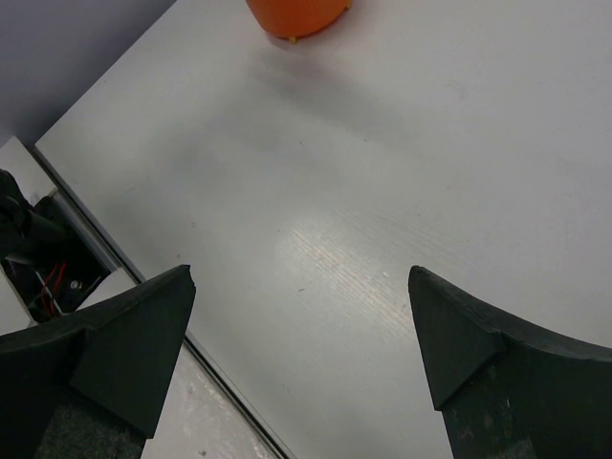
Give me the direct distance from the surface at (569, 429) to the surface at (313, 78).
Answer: ~47.9 cm
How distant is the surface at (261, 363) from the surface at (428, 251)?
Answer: ~18.8 cm
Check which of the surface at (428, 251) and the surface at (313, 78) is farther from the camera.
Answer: The surface at (313, 78)
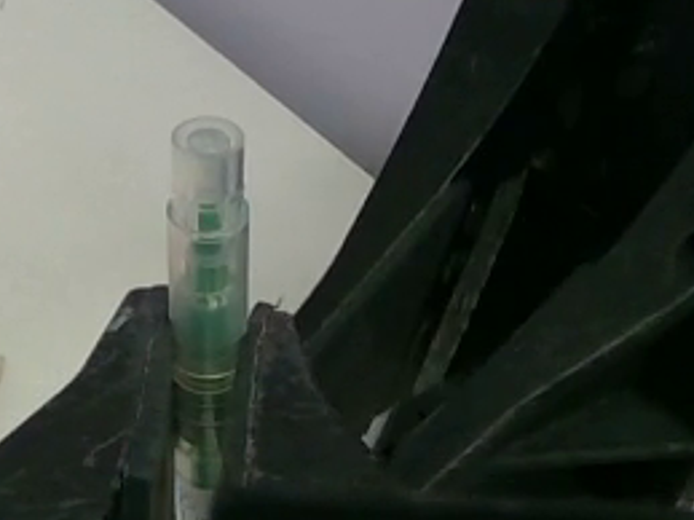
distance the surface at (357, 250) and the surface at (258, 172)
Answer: ~54.3 cm
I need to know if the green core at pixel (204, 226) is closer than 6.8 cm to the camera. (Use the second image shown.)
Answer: Nope
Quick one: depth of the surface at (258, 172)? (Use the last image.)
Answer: ~71.1 cm
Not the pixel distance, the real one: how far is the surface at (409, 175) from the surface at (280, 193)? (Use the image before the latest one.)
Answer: ~14.2 cm
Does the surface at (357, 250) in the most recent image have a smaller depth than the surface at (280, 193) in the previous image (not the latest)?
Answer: Yep
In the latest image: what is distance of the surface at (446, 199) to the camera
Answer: ~17.6 cm
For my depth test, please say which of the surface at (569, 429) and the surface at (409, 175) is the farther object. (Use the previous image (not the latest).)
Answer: The surface at (409, 175)
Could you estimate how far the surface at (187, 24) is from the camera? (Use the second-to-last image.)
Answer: ~62.5 cm
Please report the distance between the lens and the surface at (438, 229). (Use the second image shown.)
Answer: ~17.7 cm
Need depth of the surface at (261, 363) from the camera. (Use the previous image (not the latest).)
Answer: ~35.2 cm
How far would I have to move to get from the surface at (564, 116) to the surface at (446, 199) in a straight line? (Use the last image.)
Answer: ~3.1 cm
